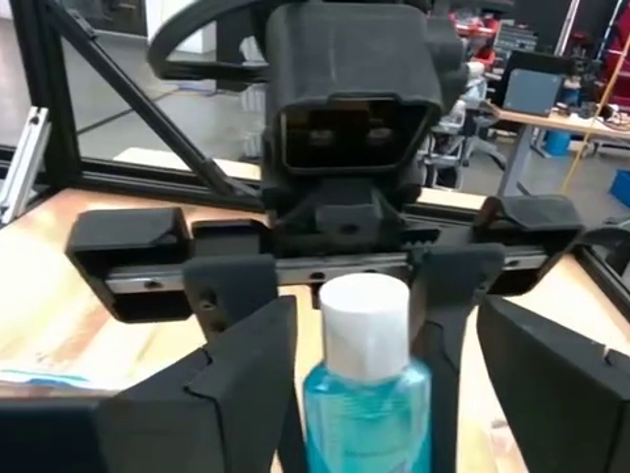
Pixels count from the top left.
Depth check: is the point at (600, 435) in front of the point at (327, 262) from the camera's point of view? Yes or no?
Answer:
yes
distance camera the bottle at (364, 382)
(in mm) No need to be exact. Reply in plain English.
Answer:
The camera is 99 mm from the bottle at (364, 382).
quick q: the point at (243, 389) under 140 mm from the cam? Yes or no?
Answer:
yes
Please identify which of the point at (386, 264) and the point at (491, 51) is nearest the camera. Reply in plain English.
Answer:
The point at (386, 264) is closer to the camera.
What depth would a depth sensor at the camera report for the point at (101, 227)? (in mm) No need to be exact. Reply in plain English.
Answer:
The camera is 140 mm from the point at (101, 227).
